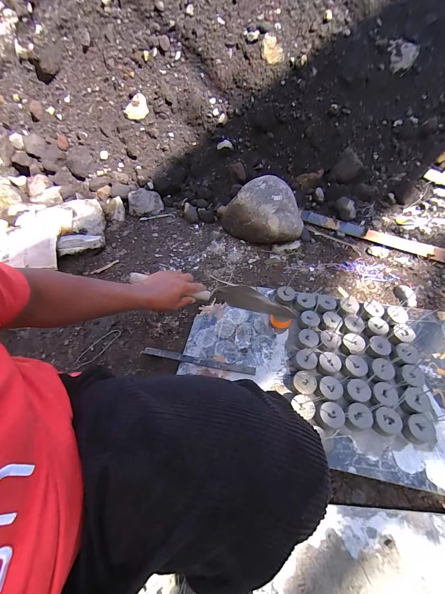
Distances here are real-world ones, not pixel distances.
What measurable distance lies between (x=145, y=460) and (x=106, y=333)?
1.811 feet

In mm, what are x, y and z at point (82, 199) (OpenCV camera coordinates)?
(-587, -407, 1101)

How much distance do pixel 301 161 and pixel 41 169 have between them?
1.179 metres

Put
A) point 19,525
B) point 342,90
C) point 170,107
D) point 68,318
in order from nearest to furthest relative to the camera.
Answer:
point 19,525 → point 68,318 → point 170,107 → point 342,90

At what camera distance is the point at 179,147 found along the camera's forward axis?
1.088 meters

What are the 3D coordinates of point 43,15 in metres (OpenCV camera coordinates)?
(-0.771, -1.209, 1.130)

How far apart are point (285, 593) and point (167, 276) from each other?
2.094 feet

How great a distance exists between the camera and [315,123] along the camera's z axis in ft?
3.666

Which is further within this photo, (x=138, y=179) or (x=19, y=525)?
(x=138, y=179)

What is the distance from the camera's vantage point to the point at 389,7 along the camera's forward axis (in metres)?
1.237

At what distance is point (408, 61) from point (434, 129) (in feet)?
1.128

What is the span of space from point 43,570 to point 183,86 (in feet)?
4.493

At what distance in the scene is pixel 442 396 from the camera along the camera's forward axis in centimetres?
61.4

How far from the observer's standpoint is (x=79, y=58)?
3.624ft

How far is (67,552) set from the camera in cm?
25.1

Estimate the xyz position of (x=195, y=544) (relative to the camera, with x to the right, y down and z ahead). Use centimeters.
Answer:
(-2.1, 19.4, 20.7)

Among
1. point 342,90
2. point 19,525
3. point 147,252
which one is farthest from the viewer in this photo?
point 342,90

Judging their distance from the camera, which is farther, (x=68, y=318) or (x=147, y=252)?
(x=147, y=252)

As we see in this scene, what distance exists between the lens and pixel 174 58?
1053 millimetres

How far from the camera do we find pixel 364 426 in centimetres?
55.9

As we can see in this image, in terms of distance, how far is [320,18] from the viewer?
1165 mm

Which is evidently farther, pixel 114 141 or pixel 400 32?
pixel 400 32

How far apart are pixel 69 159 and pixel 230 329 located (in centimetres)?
107.5
